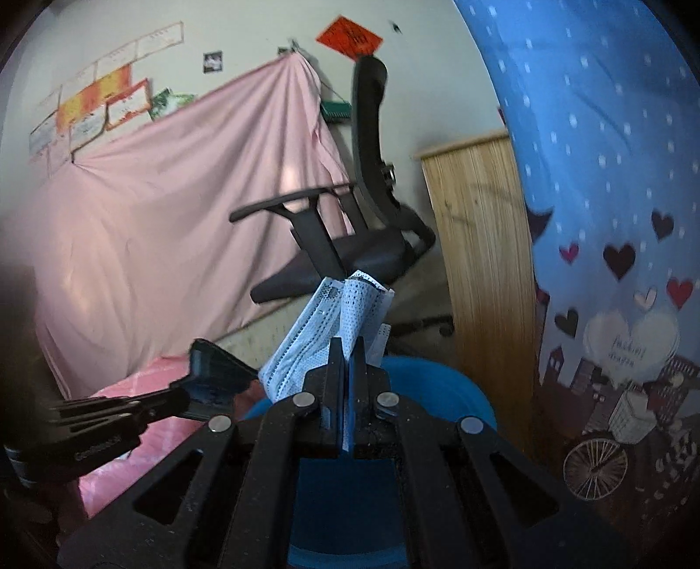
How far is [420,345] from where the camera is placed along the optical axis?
104.0 cm

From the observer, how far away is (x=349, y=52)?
1091 mm

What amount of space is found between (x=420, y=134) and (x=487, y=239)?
3.574ft

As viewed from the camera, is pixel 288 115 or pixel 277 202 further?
pixel 288 115

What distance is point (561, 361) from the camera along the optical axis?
0.179 meters

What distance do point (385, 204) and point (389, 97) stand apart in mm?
1053

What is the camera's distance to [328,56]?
3.490 feet

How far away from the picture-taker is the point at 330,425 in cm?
7.2

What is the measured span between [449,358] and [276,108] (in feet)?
4.229

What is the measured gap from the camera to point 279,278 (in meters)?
0.710

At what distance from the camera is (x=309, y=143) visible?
1.085 metres

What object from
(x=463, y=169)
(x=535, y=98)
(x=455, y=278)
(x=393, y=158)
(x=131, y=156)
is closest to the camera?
(x=535, y=98)

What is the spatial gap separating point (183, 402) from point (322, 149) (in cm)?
115.0

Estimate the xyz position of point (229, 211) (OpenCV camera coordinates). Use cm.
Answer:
(-50.4, -29.3, 105.4)

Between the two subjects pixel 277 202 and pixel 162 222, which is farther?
pixel 162 222

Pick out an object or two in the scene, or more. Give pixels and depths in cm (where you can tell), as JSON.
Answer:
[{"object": "dark wrapper", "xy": [215, 376], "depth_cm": 16.5}, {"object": "mask", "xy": [337, 315]}]

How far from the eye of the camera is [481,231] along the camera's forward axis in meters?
0.506

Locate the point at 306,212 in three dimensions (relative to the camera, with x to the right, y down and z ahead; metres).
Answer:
(-0.081, -0.135, 0.530)
